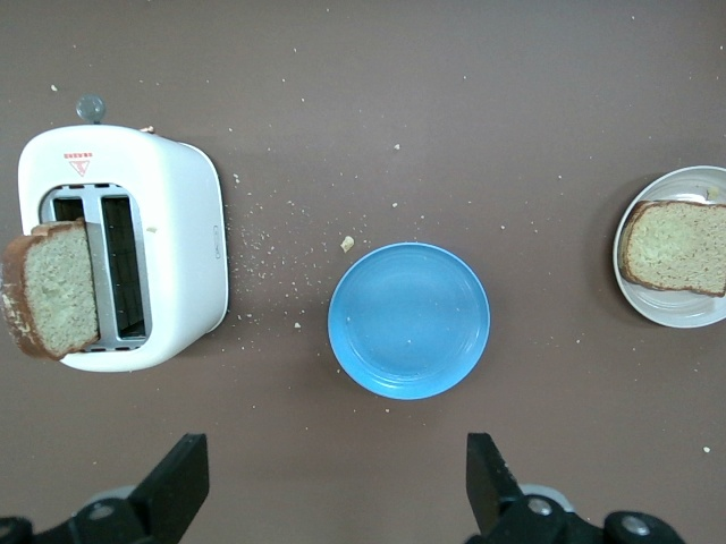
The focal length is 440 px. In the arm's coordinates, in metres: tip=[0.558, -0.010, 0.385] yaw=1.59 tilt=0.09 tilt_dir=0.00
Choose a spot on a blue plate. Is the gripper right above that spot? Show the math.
Blue plate: at (410, 306)
Spot straight below the gripper: (358, 273)
Offset right in the picture ≈ 0.063 m
Offset up in the picture ≈ -0.044 m
Picture right, in the arm's axes = (cos(yaw), sin(yaw)) = (cos(1.59), sin(1.59)) = (-0.019, 1.000)
Picture up, in the arm's axes = (-sin(yaw), cos(yaw)) = (-1.000, -0.019)
Move = offset right × picture right + offset up × picture up = 0.063 × (-0.019, 1.000) + (-0.044) × (-1.000, -0.019) = (0.043, 0.064) m
Goal = tip + move = (0.558, -0.010) + (0.043, 0.064) = (0.601, 0.054) m
Distance to move = √(0.043² + 0.064²) = 0.077 m
Lined up (within 0.02 m)? 0.077 ≥ 0.02, so no
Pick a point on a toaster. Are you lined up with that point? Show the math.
Toaster: at (144, 192)
Spot straight below the gripper: (358, 273)
Offset right in the picture ≈ -0.178 m
Offset up in the picture ≈ 0.100 m
Picture right, in the arm's axes = (cos(yaw), sin(yaw)) = (cos(1.59), sin(1.59)) = (-0.019, 1.000)
Picture up, in the arm's axes = (-sin(yaw), cos(yaw)) = (-1.000, -0.019)
Move = offset right × picture right + offset up × picture up = -0.178 × (-0.019, 1.000) + 0.100 × (-1.000, -0.019) = (-0.097, -0.180) m
Goal = tip + move = (0.558, -0.010) + (-0.097, -0.180) = (0.461, -0.190) m
Distance to move = √((-0.097)² + (-0.180)²) = 0.204 m
Lined up (within 0.02 m)? 0.204 ≥ 0.02, so no
